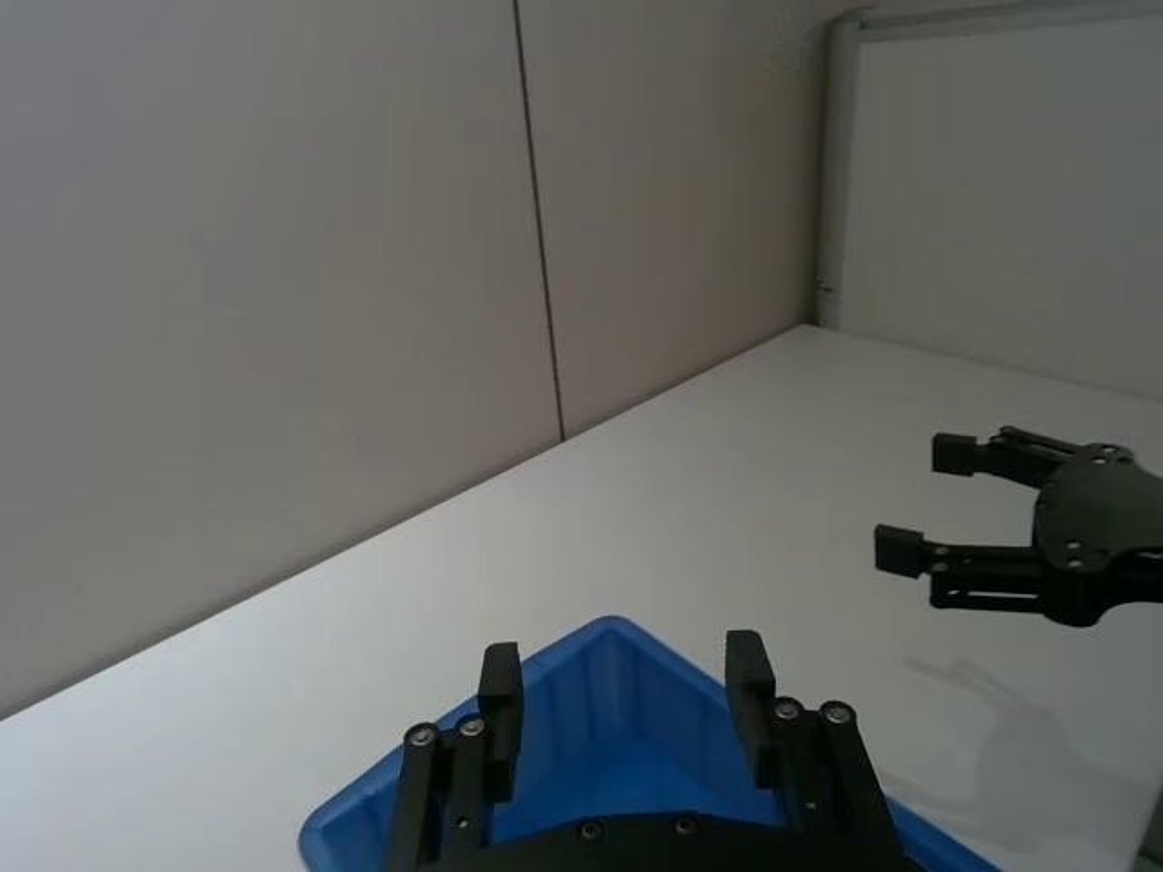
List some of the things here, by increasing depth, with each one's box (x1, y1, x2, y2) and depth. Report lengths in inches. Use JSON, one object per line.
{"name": "blue plastic tray", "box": [300, 618, 996, 872], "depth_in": 15.3}
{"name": "whiteboard", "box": [820, 2, 1163, 400], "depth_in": 28.6}

